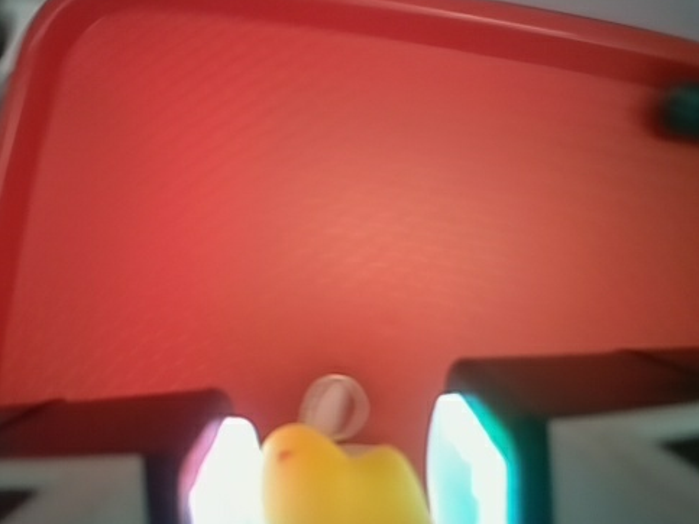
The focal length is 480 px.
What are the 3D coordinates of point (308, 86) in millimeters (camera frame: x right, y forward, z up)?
(-20, 238, 88)

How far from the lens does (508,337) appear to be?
8.89 inches

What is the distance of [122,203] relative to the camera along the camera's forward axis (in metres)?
0.239

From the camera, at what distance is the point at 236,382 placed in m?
0.231

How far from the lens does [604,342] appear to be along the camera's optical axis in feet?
0.732

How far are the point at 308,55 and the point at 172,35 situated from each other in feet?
0.240

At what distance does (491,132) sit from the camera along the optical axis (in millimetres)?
232

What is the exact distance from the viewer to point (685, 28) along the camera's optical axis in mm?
218

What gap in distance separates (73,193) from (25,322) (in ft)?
0.234

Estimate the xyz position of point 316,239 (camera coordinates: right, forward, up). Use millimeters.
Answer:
(-16, 233, 11)

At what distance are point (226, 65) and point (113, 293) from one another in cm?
12.9

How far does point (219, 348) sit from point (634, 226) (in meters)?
0.210

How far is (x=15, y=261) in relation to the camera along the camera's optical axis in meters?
0.240

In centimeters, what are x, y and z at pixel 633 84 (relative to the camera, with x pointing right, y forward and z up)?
(14.1, 22.9, 8.8)

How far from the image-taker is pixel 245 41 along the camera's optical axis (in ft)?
0.788

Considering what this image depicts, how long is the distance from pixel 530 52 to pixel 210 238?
0.596 ft

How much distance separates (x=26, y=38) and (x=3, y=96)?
0.033m

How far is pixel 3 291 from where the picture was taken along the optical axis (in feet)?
0.778
